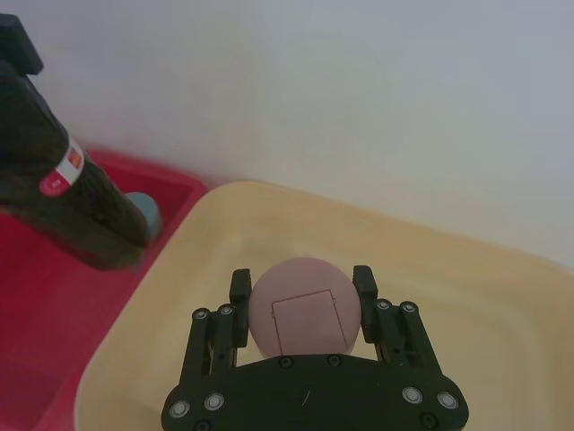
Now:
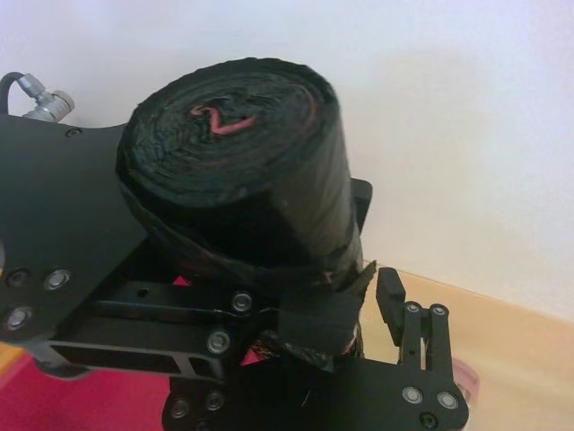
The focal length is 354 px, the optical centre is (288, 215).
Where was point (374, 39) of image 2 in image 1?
out of view
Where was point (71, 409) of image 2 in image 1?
out of view
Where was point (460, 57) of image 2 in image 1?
out of view
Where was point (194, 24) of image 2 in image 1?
out of view
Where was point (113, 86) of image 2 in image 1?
out of view
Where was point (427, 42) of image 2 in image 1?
out of view
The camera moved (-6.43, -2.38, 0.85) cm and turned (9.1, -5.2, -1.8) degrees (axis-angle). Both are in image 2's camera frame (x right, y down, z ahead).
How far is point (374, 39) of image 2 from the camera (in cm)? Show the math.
In image 1: out of view, so can't triangulate
Estimated depth ≈ 21.6 cm
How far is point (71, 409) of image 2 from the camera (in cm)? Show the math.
In image 1: out of view, so can't triangulate
Estimated depth ≈ 31.0 cm
